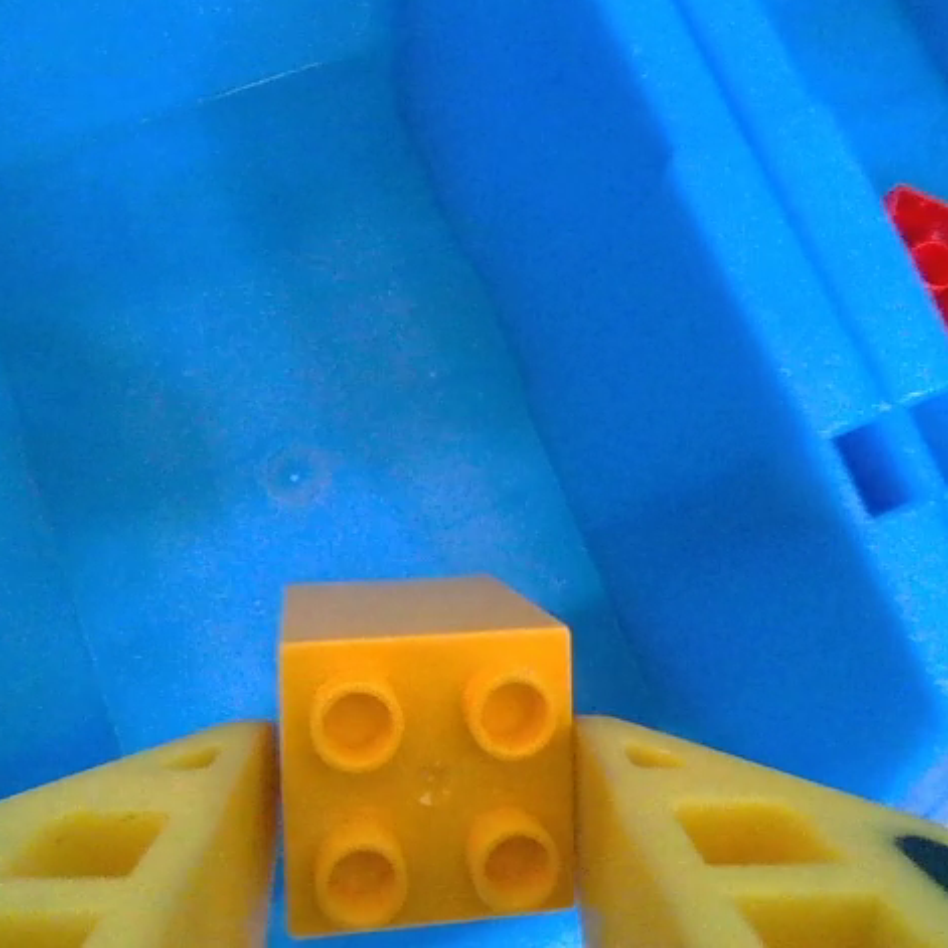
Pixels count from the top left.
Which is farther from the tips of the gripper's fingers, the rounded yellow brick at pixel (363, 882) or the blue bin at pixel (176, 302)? the blue bin
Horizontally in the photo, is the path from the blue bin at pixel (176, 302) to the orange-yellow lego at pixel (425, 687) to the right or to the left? right
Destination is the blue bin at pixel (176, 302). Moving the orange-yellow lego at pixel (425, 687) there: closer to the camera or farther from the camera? farther
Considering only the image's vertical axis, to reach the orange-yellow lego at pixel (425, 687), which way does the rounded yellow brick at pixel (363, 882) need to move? up
